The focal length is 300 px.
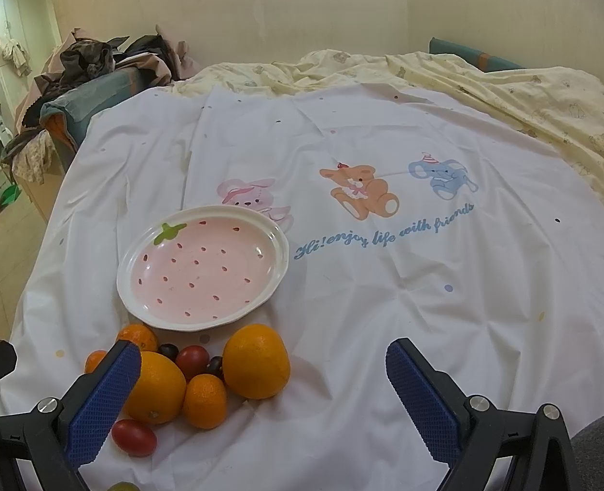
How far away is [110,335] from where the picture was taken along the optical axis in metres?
0.249

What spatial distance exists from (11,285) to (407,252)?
5.290 feet

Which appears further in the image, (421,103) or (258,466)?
(421,103)

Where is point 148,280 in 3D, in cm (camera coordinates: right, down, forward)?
(-17.8, 4.0, 31.4)

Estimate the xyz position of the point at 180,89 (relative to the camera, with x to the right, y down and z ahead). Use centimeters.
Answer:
(-36.6, -49.7, 78.8)

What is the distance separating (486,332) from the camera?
0.831 ft

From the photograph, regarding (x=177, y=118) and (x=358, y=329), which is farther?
(x=177, y=118)

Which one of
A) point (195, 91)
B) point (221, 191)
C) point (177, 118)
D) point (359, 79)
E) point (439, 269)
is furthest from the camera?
point (359, 79)

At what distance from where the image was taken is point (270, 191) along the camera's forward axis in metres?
0.437

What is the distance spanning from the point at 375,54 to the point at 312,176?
1498 millimetres

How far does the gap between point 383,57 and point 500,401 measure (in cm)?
135.6

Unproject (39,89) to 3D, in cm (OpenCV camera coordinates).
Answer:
(-77.5, -50.1, 54.6)

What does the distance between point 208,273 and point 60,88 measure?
835mm

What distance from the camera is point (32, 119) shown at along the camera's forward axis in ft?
1.791

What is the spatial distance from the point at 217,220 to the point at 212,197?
0.236 ft

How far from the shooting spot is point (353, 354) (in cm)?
24.3

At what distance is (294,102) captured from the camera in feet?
2.426

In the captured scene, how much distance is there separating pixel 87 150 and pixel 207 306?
17.34 inches

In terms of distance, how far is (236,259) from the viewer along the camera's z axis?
0.350 m

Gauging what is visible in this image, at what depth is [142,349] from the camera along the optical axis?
0.224m

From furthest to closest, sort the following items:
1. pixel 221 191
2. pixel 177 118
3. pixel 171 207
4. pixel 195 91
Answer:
1. pixel 195 91
2. pixel 177 118
3. pixel 221 191
4. pixel 171 207

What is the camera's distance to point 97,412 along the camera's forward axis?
0.062m

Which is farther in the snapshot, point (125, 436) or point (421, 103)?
point (421, 103)
